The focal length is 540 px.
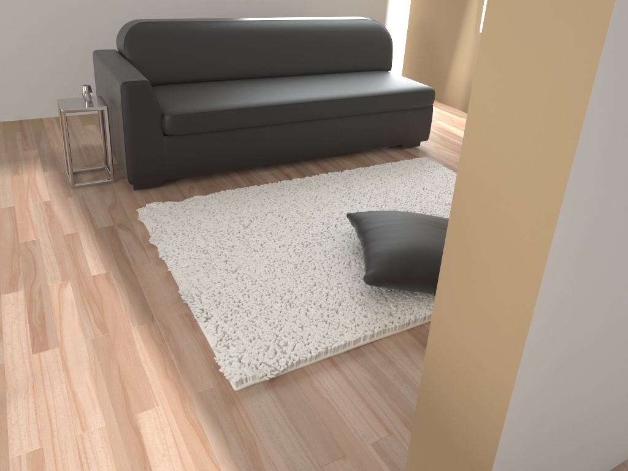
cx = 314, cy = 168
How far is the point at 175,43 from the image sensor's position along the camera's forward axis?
353 cm

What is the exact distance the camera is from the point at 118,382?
70.2 inches

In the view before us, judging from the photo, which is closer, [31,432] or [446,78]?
[31,432]

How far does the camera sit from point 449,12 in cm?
507

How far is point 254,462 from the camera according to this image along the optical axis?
5.07 ft

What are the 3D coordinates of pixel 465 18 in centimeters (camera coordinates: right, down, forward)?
(138, -137, 490)

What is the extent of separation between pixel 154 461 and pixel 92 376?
1.38 ft

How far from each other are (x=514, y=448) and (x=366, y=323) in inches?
35.8

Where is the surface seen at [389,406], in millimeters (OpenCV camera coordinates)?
(247, 776, 1759)

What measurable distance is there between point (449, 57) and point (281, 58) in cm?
200

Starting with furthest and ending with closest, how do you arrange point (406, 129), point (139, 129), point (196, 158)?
point (406, 129), point (196, 158), point (139, 129)

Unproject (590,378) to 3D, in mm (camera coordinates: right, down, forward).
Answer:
(655, 496, 1276)

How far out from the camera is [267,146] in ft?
11.1

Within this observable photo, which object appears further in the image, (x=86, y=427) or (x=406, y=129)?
(x=406, y=129)

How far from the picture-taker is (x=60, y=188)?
309 cm

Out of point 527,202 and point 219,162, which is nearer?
point 527,202

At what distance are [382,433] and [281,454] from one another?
1.05ft

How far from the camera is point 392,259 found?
2.24 m

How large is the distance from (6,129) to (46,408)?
9.37ft

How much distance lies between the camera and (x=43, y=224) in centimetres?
270

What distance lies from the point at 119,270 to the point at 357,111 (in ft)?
6.16

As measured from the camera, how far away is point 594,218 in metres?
1.01

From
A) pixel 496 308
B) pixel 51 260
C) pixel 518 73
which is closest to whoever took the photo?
pixel 518 73
